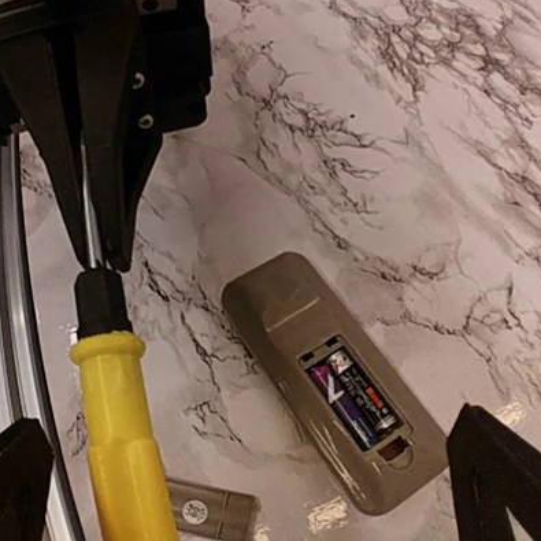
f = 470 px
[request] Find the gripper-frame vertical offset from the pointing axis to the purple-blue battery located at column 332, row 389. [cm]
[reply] 6.6 down
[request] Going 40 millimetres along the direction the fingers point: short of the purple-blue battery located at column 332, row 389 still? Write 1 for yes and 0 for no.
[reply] 1
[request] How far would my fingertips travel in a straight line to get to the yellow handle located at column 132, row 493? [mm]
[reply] 28
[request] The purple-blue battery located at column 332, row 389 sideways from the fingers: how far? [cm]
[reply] 3.7 to the right
